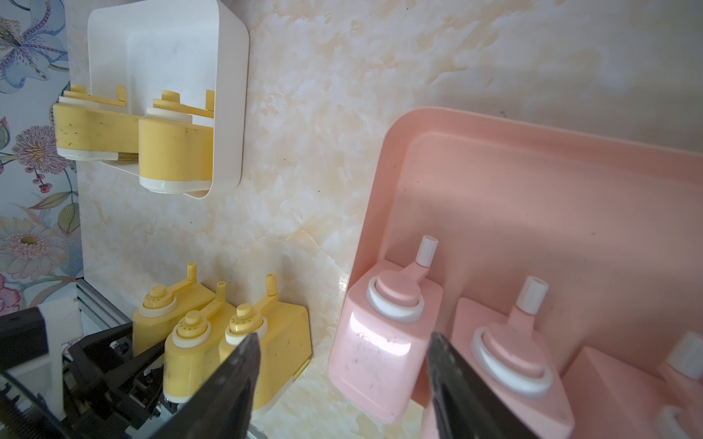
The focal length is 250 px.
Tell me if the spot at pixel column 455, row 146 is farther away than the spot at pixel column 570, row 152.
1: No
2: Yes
2: Yes
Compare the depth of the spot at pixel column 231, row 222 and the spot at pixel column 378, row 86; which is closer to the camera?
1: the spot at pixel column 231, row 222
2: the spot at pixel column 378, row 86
2: the spot at pixel column 378, row 86
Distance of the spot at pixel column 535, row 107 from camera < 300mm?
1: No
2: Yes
2: Yes
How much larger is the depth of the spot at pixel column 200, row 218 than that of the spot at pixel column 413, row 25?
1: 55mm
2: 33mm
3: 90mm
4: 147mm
4: 147mm
